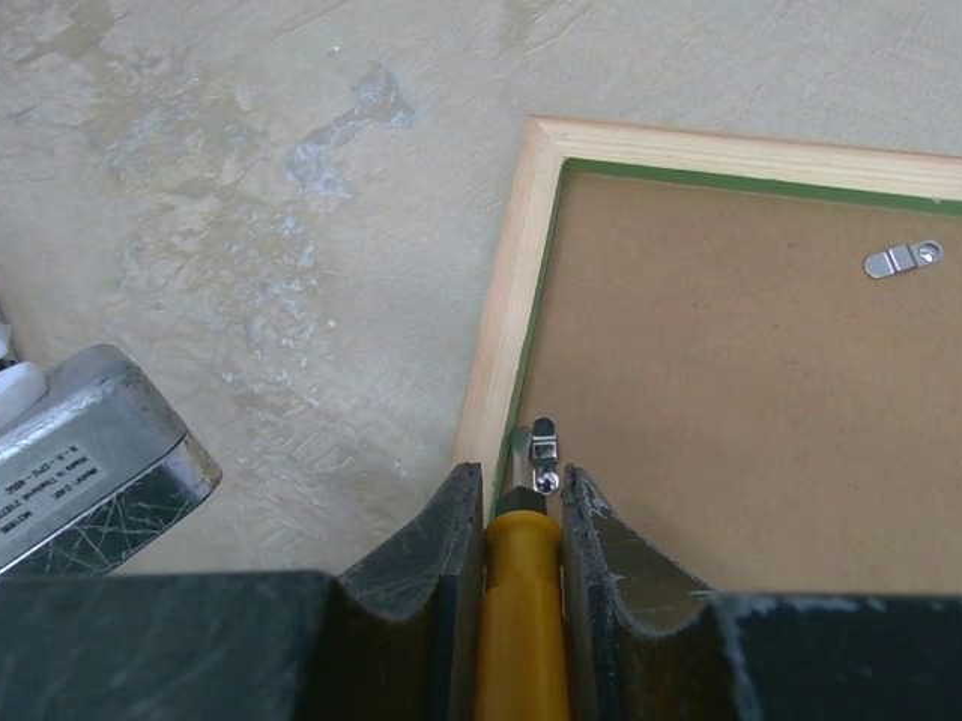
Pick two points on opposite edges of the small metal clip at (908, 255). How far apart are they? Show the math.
Actual size ~ 2.5 cm
Edges: (864, 268), (941, 247)
Size in pixels = sqrt((941 - 864)**2 + (268 - 247)**2) = 80 px
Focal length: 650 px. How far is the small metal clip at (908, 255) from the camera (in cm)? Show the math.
Distance from the camera = focal length * actual size / size in pixels = 650 * 2.5 / 80 = 20.3 cm
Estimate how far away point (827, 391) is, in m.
0.199
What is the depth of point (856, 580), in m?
0.185
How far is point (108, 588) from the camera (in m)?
0.034
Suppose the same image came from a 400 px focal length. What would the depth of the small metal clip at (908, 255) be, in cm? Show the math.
Distance from the camera = focal length * actual size / size in pixels = 400 * 2.5 / 80 = 12.5 cm
